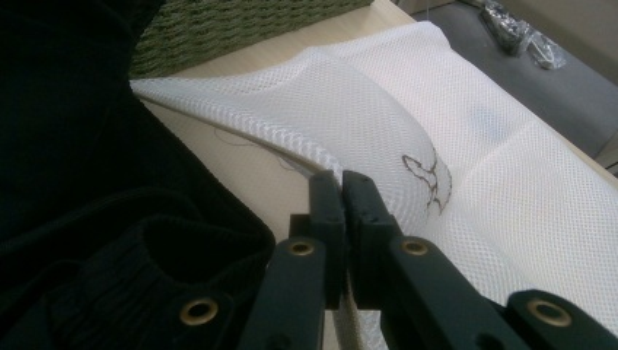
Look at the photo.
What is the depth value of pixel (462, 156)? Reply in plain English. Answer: Around 0.310 m.
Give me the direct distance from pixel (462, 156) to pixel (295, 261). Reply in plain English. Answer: Roughly 0.291 m.
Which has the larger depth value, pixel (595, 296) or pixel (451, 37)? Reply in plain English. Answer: pixel (451, 37)
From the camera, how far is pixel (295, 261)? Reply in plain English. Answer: Roughly 0.066 m.
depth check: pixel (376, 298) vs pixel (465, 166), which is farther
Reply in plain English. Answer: It would be pixel (465, 166).
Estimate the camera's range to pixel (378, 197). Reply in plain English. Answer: I'd say 0.091 m.
